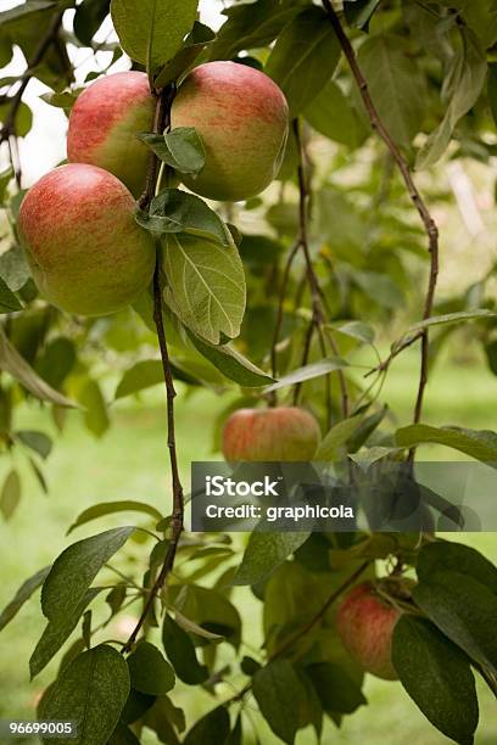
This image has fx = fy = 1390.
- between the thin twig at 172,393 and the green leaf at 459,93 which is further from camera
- the green leaf
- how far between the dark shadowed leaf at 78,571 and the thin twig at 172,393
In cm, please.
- roughly 12.5 centimeters
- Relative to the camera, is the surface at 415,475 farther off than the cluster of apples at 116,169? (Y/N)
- Y
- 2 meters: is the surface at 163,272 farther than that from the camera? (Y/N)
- N
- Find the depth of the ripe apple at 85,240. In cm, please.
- roughly 71.0 centimeters
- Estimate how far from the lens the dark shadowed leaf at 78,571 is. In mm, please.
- roughly 784 millimeters
